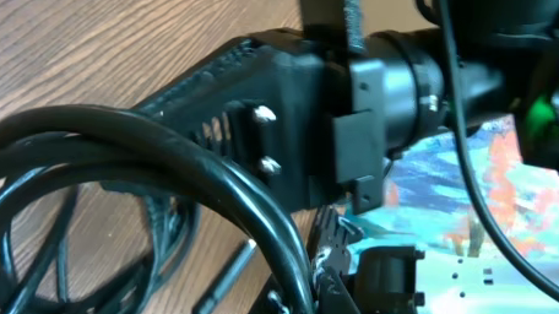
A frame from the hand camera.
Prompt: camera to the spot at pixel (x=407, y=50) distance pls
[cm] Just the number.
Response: 17.1

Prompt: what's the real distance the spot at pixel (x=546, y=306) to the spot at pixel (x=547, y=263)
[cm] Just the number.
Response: 4.2

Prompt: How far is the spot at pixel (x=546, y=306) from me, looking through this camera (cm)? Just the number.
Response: 32.8

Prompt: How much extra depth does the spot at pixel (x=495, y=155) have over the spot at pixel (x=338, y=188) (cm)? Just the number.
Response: 79.1

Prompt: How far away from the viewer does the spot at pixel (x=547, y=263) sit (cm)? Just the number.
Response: 35.1

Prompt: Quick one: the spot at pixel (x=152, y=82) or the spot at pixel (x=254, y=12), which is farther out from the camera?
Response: spot at pixel (x=254, y=12)

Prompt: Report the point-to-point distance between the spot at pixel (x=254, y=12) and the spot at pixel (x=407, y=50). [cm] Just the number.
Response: 51.8

